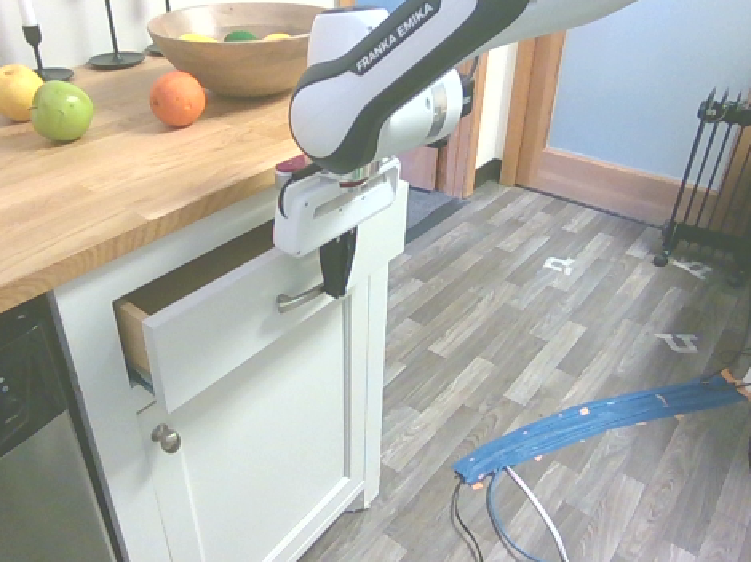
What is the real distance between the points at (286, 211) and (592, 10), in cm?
34.7
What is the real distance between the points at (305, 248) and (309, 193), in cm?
6.4
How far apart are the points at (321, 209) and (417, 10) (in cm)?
28.2
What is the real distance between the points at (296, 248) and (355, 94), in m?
0.22
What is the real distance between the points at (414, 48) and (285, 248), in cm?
28.3
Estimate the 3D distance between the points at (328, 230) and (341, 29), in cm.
22.1
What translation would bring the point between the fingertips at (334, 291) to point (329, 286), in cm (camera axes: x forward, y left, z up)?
-1.3, 0.6, 0.7
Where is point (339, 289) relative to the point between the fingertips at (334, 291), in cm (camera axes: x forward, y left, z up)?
-1.5, -0.6, 0.4
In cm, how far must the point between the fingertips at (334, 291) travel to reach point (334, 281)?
2.9
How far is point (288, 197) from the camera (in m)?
0.66
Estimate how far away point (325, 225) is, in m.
0.70
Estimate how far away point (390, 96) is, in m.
0.49
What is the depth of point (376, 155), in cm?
54.9
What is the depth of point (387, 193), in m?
0.79
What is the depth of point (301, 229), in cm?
67.2
